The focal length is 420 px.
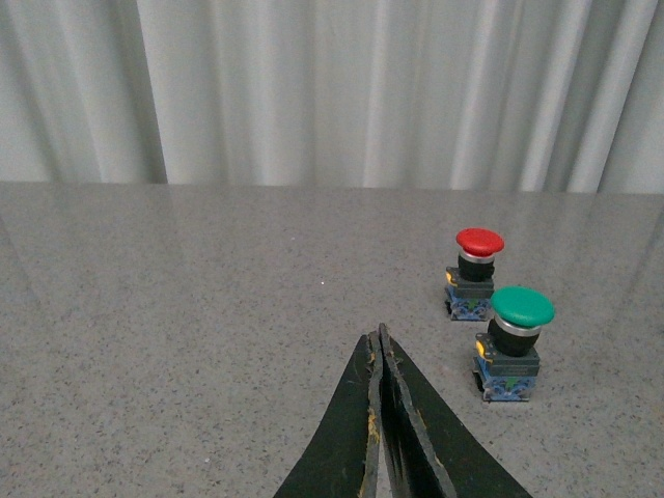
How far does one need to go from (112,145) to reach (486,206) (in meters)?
0.585

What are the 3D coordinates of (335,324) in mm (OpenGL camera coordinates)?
(3, -60, -362)

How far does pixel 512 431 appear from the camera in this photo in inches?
10.47

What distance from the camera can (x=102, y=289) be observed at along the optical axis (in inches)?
16.16

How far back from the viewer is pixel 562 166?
26.20 inches

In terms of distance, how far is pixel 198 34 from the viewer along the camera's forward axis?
0.586m

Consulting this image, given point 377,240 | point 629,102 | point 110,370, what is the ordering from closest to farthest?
point 110,370 → point 377,240 → point 629,102

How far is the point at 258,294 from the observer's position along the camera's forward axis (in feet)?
1.325

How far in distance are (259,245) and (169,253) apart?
10.4cm

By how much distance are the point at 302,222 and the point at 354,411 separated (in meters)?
0.490

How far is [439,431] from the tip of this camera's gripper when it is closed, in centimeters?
3.7

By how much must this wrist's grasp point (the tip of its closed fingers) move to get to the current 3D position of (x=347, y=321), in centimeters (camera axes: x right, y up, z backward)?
(0.3, -4.0, -26.5)

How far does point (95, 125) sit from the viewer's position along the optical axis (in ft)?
2.073

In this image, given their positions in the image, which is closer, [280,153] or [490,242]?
[490,242]

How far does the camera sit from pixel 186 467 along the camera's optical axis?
0.243 m

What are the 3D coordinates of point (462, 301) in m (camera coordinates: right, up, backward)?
(0.113, -0.040, -0.358)

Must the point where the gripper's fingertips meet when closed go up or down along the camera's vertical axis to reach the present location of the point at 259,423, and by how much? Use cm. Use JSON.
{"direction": "down", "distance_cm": 9.2}

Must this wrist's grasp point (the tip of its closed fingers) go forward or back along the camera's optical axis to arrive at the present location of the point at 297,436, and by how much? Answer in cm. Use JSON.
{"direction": "forward", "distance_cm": 16.0}

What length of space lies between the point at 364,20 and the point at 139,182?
441mm

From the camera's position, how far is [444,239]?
1.670 feet

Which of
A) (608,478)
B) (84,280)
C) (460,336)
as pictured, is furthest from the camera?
(84,280)

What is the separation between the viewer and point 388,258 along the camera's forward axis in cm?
46.4

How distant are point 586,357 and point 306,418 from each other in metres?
0.227

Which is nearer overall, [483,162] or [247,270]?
[247,270]

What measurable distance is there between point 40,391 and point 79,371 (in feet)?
0.085

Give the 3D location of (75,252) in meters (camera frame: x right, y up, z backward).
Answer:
(-0.301, 0.003, -0.482)

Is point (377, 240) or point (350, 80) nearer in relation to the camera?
point (377, 240)
